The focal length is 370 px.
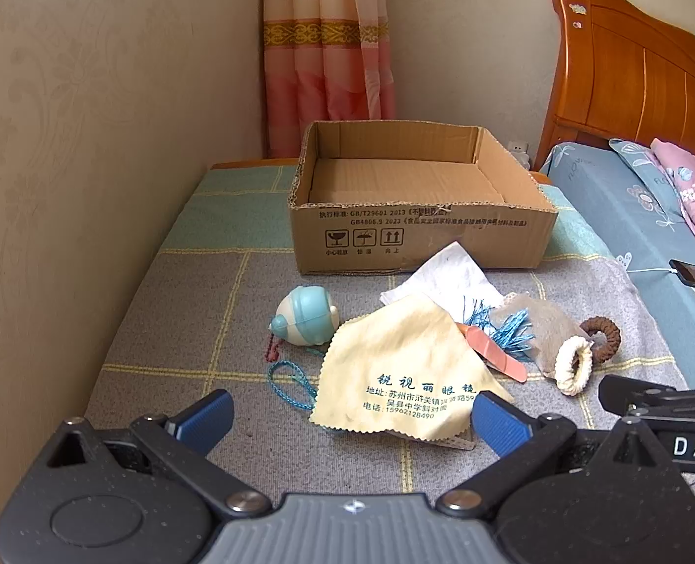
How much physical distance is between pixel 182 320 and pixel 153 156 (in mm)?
215

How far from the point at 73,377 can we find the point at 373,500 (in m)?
0.309

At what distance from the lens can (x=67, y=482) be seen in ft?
0.165

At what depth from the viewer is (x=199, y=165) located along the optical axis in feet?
1.681

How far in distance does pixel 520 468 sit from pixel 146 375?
0.947ft

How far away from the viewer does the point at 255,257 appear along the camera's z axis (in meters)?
0.372

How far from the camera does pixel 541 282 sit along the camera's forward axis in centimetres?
34.6

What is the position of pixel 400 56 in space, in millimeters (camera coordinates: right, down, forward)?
(175, -775, 1075)

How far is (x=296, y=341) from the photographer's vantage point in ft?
0.885

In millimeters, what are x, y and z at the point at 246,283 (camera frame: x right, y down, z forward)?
(-97, 1, 344)

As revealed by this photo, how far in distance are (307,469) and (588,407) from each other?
22.5 cm

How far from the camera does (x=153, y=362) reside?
275 millimetres

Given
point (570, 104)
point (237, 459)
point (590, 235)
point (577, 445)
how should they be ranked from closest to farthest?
point (577, 445) → point (237, 459) → point (590, 235) → point (570, 104)

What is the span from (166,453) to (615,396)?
181 millimetres

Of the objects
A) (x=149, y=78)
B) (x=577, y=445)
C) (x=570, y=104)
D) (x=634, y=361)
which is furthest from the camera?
(x=570, y=104)

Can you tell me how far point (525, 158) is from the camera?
1.268 m

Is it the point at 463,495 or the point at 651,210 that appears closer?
the point at 463,495

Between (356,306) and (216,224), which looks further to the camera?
(216,224)

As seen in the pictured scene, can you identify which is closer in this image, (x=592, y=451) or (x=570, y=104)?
(x=592, y=451)

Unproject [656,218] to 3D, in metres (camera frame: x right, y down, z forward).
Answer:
(0.817, -0.186, 0.708)

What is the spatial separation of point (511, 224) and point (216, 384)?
288mm

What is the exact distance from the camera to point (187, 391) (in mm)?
256

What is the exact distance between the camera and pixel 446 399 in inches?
8.74
